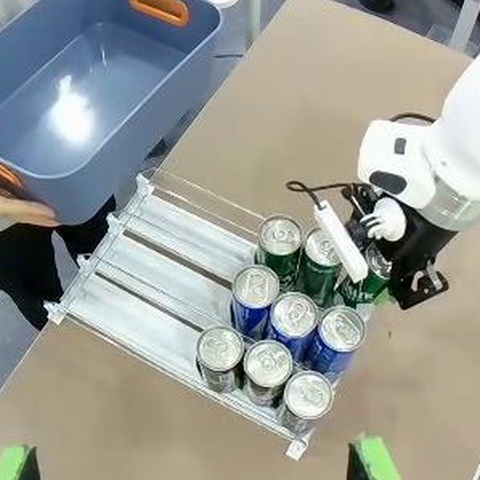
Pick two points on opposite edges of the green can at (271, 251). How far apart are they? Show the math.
Physical size: about 4.7 cm
Edges: (257, 250), (298, 255)
Apparent size = sqrt((298 - 257)^2 + (255 - 250)^2) = 41 px
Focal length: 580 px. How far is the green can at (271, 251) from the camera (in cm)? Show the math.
Depth = focal length * physical size / apparent size = 580 * 4.7 / 41 = 66.5 cm
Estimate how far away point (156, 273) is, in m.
0.786
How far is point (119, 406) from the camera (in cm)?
71.8
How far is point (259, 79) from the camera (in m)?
0.923
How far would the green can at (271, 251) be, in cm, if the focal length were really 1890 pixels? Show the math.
Depth = focal length * physical size / apparent size = 1890 * 4.7 / 41 = 216.7 cm
